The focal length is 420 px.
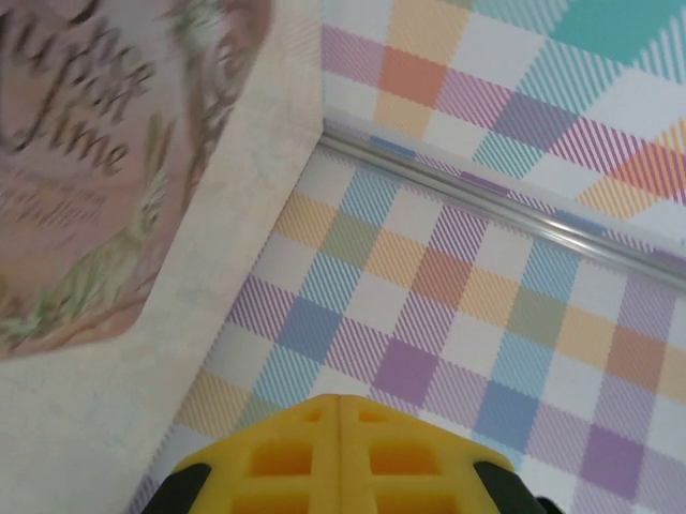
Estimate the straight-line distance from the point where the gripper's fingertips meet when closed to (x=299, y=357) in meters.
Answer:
0.62

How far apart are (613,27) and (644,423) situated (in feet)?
2.00

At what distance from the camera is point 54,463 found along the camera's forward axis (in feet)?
1.13

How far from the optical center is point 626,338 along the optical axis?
0.72 metres

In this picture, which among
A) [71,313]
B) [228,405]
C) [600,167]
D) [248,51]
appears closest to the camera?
[71,313]

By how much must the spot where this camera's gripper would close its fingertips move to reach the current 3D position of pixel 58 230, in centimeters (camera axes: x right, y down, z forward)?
(-8.8, -4.4, 3.7)

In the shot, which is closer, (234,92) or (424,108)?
(234,92)

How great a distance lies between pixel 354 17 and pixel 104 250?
48.8cm

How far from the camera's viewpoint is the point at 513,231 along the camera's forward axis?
771 mm

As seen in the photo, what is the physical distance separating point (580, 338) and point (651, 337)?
12.5 cm

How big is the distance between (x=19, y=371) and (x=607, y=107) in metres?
0.62

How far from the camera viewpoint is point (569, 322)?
726 millimetres

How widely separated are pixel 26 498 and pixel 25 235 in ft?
1.06

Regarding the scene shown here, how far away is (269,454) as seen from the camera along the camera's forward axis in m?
0.07

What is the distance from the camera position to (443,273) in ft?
2.45

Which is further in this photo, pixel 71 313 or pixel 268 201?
pixel 268 201

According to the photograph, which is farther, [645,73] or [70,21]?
[645,73]

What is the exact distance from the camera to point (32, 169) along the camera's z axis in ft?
0.37

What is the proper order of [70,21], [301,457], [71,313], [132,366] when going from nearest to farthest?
[301,457] < [70,21] < [71,313] < [132,366]

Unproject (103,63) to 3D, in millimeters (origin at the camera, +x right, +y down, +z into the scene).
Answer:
(-68, -56, 120)

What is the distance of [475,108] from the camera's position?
1.930 feet

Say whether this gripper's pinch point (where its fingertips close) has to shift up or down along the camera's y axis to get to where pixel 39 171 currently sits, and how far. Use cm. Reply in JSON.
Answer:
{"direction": "up", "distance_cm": 5.9}

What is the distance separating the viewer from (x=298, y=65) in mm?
504

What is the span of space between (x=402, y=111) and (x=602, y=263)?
457 millimetres

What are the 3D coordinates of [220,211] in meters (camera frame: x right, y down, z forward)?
(-0.127, -0.051, 0.459)

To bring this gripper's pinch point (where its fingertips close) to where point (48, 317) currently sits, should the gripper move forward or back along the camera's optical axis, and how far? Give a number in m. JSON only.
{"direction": "forward", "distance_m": 0.049}

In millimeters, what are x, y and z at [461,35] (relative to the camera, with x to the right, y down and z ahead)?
(146, -260, 488)
